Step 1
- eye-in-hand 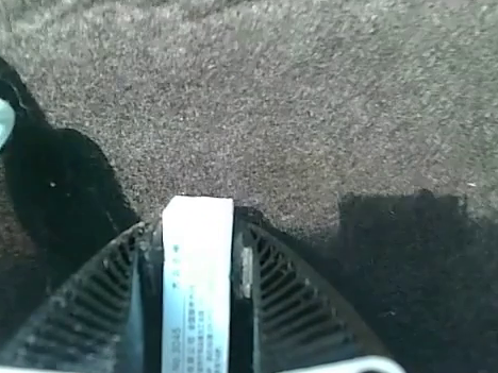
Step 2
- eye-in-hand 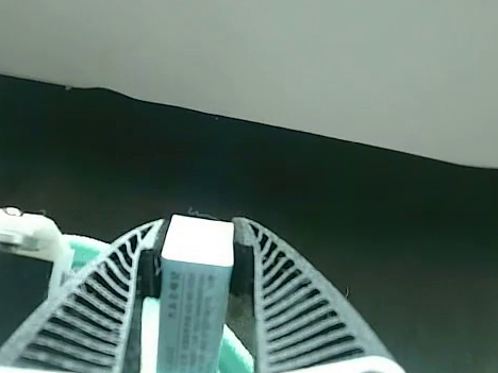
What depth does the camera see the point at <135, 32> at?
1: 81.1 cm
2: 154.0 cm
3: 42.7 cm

3

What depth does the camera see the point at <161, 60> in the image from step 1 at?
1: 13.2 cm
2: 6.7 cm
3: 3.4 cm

1

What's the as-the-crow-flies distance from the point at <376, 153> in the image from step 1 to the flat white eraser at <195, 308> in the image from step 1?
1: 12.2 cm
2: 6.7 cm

2

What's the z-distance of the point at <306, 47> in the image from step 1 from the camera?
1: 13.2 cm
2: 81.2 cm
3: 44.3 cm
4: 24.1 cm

1

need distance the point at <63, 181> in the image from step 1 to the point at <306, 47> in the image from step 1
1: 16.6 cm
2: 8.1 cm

2

